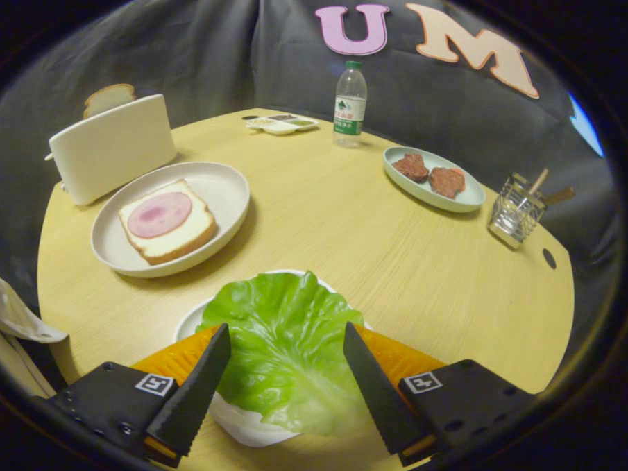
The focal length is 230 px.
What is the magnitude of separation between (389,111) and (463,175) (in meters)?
0.347

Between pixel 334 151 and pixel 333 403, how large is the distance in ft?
1.476

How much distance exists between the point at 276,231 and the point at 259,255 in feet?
0.139

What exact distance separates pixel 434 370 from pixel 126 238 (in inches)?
12.13

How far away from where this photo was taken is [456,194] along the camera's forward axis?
0.345m

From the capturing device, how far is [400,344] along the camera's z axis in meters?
0.108

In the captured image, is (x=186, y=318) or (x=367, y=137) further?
(x=367, y=137)

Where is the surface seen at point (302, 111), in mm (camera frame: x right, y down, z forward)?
(-30, -541, 744)

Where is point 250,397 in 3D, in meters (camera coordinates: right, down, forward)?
(-0.037, 0.118, 0.105)

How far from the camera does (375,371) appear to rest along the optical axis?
0.083 metres

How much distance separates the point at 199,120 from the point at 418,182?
87.2cm

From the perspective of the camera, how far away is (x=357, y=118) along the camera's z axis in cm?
39.1

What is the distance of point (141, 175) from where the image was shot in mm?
301

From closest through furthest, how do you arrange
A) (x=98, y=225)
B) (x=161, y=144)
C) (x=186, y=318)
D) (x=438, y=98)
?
(x=186, y=318), (x=98, y=225), (x=161, y=144), (x=438, y=98)

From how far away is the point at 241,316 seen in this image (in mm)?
147

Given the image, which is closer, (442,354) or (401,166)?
(442,354)

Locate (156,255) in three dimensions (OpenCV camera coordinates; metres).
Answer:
(-0.149, 0.021, 0.178)

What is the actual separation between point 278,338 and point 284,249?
116 millimetres

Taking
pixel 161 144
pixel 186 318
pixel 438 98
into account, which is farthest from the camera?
pixel 438 98

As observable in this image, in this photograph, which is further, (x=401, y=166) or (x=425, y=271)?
(x=401, y=166)

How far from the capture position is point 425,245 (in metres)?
0.255

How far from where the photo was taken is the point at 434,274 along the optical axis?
22.4cm

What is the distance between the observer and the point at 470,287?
0.213 meters
